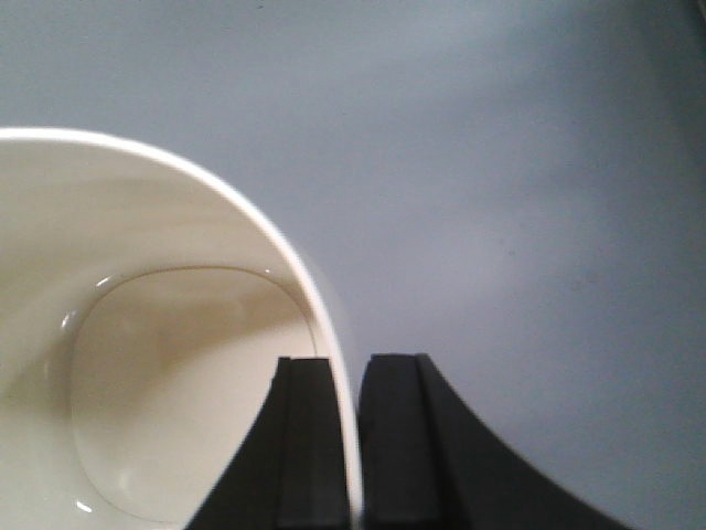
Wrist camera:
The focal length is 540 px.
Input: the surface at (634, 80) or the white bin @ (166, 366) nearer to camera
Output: The white bin @ (166, 366)
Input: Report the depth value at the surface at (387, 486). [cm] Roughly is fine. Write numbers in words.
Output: Eight centimetres
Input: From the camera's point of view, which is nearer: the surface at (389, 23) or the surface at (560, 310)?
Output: The surface at (560, 310)
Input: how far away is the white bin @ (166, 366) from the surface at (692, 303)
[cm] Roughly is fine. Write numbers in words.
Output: One hundred eleven centimetres
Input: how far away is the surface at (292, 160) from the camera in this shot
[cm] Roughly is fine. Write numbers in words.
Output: One hundred sixteen centimetres
